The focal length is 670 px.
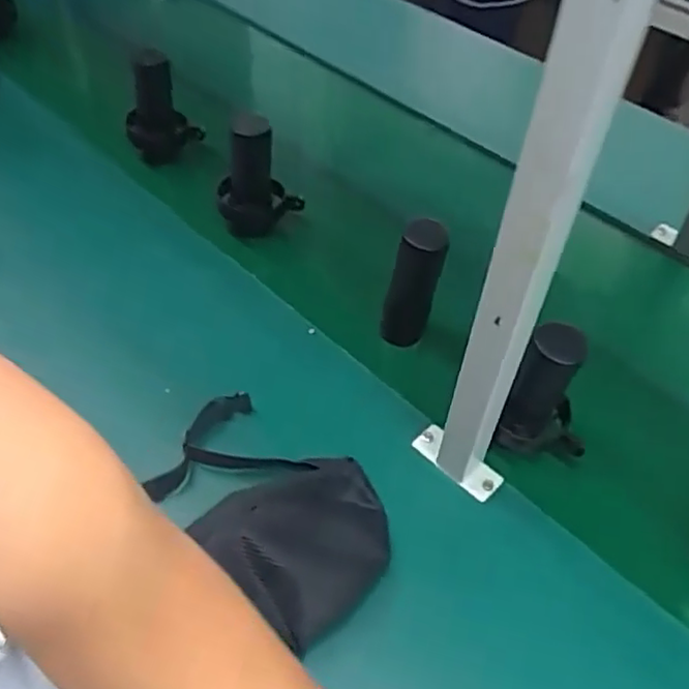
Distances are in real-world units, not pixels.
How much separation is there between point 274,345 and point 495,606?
402 millimetres

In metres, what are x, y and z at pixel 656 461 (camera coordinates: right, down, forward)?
(0.348, 0.131, 0.744)

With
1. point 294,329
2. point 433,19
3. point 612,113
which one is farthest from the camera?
point 433,19

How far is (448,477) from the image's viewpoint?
72.0 cm

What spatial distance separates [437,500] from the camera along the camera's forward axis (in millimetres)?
703

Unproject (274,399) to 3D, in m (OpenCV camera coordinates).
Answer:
(-0.084, 0.066, 0.801)

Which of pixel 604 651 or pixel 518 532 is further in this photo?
pixel 518 532

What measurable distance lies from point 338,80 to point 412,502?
97.4 cm

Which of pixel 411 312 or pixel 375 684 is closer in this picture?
pixel 375 684

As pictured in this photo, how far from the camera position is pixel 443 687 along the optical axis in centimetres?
62.6

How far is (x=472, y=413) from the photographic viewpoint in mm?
649

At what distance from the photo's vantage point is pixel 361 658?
2.122 ft

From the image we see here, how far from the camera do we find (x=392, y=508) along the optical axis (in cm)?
70.2

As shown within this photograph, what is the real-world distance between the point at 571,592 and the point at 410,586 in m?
0.155

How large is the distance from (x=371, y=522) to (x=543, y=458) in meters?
0.218

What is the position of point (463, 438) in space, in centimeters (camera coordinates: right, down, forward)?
(12.2, 9.5, 67.9)

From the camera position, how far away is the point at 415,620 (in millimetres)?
657

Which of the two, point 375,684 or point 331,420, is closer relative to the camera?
point 375,684

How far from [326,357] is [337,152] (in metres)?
0.885

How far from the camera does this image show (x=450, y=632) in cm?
64.6

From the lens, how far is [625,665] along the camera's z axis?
0.602 meters

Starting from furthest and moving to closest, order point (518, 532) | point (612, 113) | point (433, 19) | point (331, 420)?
1. point (433, 19)
2. point (612, 113)
3. point (331, 420)
4. point (518, 532)

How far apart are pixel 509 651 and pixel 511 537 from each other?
105mm
